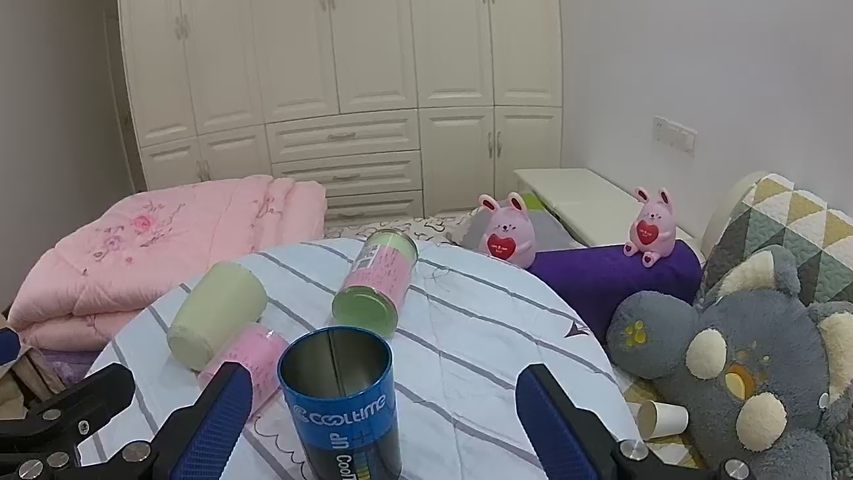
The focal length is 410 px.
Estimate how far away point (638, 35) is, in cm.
112.9
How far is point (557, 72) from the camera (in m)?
1.869
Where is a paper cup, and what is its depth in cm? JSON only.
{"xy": [658, 420], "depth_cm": 54.8}
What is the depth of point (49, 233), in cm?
219.1
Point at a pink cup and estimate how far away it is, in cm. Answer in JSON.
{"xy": [256, 345], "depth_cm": 32.2}
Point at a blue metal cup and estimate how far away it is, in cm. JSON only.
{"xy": [336, 375], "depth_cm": 25.4}
